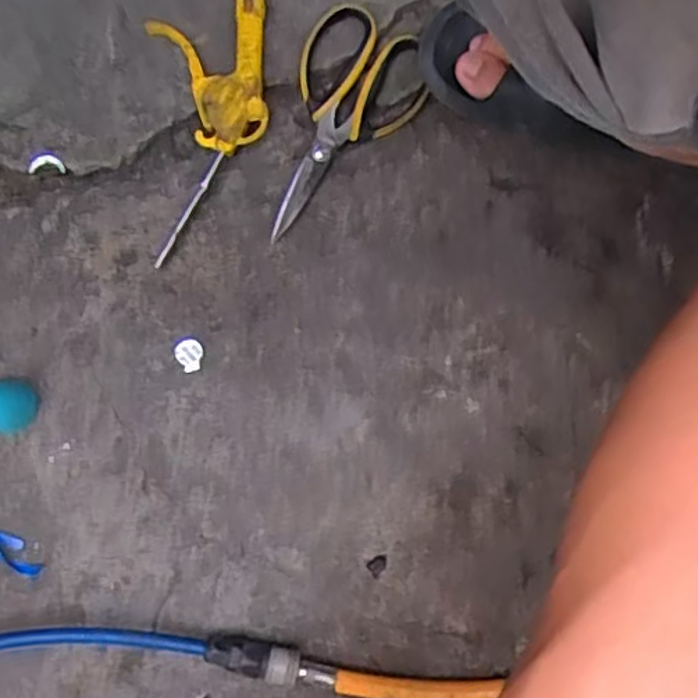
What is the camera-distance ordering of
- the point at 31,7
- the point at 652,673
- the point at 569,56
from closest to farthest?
the point at 569,56 < the point at 652,673 < the point at 31,7

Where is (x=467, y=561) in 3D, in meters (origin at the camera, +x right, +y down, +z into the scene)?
(0.086, 0.153, 0.580)

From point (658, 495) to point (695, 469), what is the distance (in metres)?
0.017

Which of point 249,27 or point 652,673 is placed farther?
point 249,27

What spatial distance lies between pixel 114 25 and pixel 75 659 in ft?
1.644

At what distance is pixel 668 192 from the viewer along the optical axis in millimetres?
605

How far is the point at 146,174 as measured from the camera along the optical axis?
0.624 metres

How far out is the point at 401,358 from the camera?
0.593m

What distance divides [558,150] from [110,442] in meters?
0.406

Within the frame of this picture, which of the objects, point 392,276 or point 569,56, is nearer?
point 569,56

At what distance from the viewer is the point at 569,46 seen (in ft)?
0.830

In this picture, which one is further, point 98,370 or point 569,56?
point 98,370

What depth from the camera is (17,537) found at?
0.582 m

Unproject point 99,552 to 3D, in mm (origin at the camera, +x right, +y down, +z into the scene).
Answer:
(-184, 150, 581)

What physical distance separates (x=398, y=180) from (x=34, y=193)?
0.293 meters

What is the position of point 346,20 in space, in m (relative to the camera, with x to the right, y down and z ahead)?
(-0.002, -0.263, 0.621)

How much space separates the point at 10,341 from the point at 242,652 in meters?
0.292

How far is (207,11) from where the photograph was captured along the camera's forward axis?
641 mm

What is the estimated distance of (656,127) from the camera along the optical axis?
0.893ft

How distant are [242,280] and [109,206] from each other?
4.99 inches

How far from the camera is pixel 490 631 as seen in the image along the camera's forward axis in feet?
1.888

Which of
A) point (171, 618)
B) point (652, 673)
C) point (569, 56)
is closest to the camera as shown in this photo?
point (569, 56)

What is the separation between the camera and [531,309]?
0.597 metres
